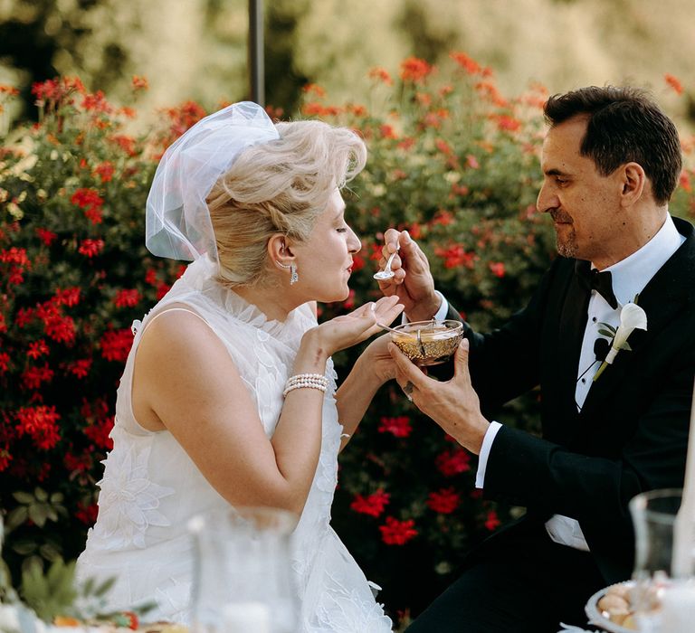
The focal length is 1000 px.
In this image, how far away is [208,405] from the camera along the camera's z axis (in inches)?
102

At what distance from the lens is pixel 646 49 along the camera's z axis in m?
9.96

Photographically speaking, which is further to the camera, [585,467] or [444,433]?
[444,433]

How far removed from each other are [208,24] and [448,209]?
4.72 metres

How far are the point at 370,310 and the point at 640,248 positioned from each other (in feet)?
2.86

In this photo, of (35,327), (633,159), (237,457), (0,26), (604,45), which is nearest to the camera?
(237,457)

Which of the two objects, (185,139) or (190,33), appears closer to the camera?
(185,139)

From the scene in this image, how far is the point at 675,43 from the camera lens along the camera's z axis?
33.0ft

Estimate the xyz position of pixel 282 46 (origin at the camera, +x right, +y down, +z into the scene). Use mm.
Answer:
(-581, -2425, 9008)

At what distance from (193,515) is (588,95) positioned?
5.70 ft

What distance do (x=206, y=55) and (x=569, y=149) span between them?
6046 mm

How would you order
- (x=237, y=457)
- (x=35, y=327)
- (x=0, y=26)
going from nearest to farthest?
(x=237, y=457)
(x=35, y=327)
(x=0, y=26)

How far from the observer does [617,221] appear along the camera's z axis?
3090 millimetres

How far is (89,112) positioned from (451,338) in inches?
94.4

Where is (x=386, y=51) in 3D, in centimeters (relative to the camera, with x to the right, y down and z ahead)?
(36, -243, 920)

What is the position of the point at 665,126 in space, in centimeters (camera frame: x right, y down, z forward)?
(98, -58, 308)

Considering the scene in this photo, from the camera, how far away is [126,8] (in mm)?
8055

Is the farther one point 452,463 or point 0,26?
point 0,26

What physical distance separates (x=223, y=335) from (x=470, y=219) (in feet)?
6.34

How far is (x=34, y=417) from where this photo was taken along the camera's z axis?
3857mm

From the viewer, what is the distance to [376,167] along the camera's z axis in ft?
15.1

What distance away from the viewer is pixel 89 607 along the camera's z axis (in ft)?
5.63

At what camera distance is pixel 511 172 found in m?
4.75
